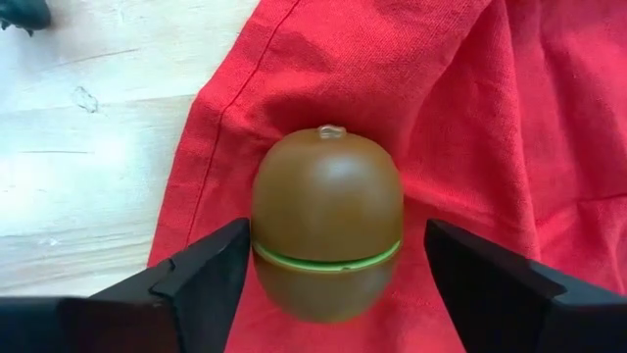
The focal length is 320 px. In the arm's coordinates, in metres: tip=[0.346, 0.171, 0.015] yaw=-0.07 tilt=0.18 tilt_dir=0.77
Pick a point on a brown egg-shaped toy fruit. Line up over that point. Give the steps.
Brown egg-shaped toy fruit: pixel (327, 216)
Going straight down, the gripper lands at: (344, 234)
Gap right in the picture ≈ -0.009 m
Gap up in the picture ≈ 0.013 m
Picture right, in the arm's axes = (cos(yaw), sin(yaw)) = (cos(-0.07), sin(-0.07)) = (0.998, -0.070)
Picture up, in the arm's axes = (-sin(yaw), cos(yaw)) = (0.070, 0.998)
Move = gap right × picture right + gap up × picture up = -0.009 × (0.998, -0.070) + 0.013 × (0.070, 0.998) = (-0.008, 0.014) m
Target = tip + move = (0.346, 0.171) + (-0.008, 0.014) = (0.338, 0.185) m
Length of the move = √((-0.008)² + 0.014²) = 0.016 m
Lined up before the move (within 0.02 m)? 0.016 < 0.02, so yes
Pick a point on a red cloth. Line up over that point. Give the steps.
Red cloth: pixel (480, 83)
Going straight down, the gripper lands at: (344, 234)
Gap right in the picture ≈ 0.051 m
Gap up in the picture ≈ 0.052 m
Picture right, in the arm's axes = (cos(yaw), sin(yaw)) = (cos(-0.07), sin(-0.07)) = (0.998, -0.070)
Picture up, in the arm's axes = (-sin(yaw), cos(yaw)) = (0.070, 0.998)
Move = gap right × picture right + gap up × picture up = 0.051 × (0.998, -0.070) + 0.052 × (0.070, 0.998) = (0.055, 0.048) m
Target = tip + move = (0.346, 0.171) + (0.055, 0.048) = (0.401, 0.219) m
Length of the move = √(0.055² + 0.048²) = 0.073 m
Lined up before the move (within 0.02 m)? 0.073 ≥ 0.02, so no
